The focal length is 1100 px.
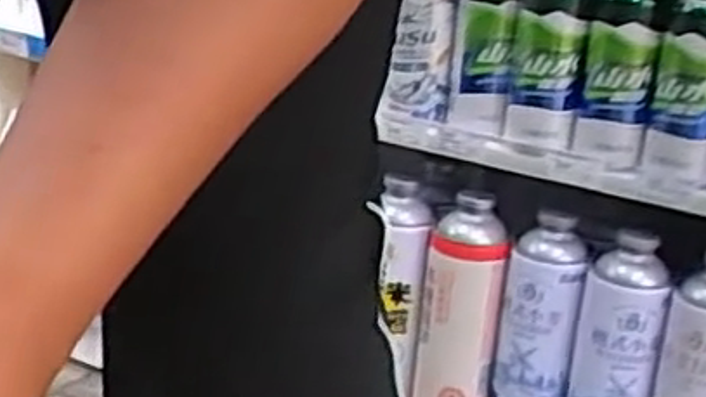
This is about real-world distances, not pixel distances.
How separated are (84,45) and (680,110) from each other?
679 millimetres

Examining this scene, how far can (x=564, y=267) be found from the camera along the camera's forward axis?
1049 millimetres

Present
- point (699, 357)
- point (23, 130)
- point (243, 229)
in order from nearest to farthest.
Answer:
point (23, 130)
point (243, 229)
point (699, 357)

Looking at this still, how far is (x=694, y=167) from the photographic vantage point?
3.129ft

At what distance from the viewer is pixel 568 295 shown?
3.452ft

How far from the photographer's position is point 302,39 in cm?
42.4

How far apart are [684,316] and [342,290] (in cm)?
57.5

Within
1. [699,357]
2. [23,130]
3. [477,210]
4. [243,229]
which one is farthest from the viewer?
[477,210]

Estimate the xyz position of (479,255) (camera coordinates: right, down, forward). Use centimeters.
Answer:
(12.5, 5.6, 108.2)

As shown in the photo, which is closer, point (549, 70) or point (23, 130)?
point (23, 130)

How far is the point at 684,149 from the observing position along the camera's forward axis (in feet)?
3.141

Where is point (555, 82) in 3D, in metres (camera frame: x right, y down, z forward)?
(0.184, -0.105, 1.002)

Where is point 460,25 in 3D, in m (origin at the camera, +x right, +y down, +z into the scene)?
(0.102, -0.165, 1.053)

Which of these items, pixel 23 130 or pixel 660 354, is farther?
pixel 660 354

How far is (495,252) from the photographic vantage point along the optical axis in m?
1.079

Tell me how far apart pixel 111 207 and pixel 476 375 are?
76.0cm

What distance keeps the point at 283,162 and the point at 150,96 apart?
0.187 m

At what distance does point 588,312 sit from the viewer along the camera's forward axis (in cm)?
103.9

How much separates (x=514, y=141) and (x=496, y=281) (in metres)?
0.140

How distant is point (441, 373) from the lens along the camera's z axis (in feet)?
3.582

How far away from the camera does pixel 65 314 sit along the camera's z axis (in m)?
0.372

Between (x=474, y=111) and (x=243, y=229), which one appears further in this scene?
(x=474, y=111)

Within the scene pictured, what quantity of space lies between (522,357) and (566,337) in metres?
0.054
